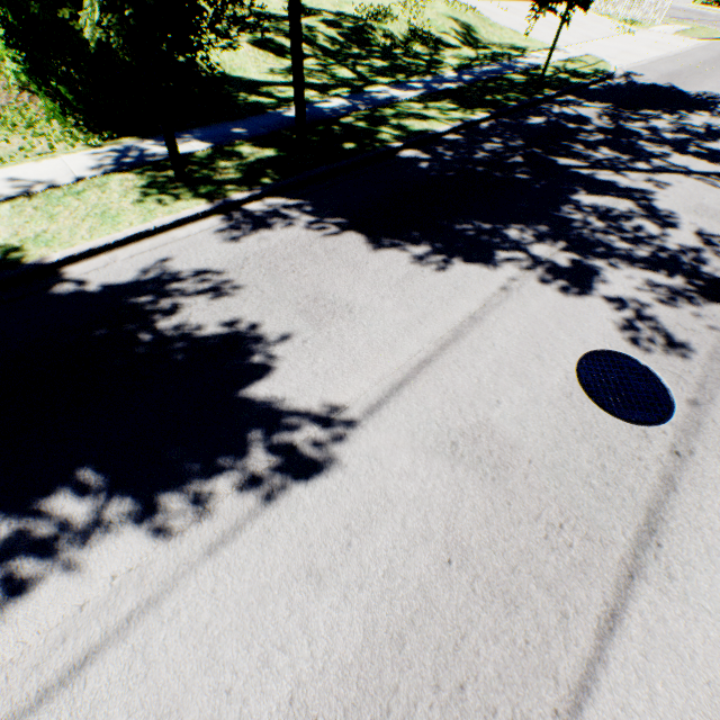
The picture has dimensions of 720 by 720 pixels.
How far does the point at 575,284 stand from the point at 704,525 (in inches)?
140

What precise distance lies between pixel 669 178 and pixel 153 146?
37.8ft

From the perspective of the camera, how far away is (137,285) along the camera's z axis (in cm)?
501

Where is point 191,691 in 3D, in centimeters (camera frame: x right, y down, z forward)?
(-117, 231, 251)

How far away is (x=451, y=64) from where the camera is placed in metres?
13.4

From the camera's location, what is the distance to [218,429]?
3.74m

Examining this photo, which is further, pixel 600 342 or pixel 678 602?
pixel 600 342

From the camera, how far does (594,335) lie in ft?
16.3

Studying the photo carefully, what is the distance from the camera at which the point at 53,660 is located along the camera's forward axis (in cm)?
256

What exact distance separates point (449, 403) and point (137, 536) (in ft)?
10.7

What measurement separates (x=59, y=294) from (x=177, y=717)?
4919mm

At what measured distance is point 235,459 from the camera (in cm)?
356

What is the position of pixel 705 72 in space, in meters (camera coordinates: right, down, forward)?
(14.78, -12.28, 15.38)

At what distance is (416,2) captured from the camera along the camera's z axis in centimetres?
1627

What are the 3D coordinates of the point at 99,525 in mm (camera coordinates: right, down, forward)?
(-2252, 1435, 3113)

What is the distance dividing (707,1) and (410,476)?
2022 inches

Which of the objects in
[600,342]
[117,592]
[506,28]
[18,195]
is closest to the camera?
[117,592]

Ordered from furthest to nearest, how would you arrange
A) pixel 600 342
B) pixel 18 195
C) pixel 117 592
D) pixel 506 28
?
pixel 506 28 > pixel 18 195 > pixel 600 342 > pixel 117 592

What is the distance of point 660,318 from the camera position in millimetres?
5277

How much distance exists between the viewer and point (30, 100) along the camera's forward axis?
8305 millimetres

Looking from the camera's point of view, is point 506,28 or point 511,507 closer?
point 511,507

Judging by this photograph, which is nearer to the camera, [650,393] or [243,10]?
[650,393]

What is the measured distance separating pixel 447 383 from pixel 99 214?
6.05 metres
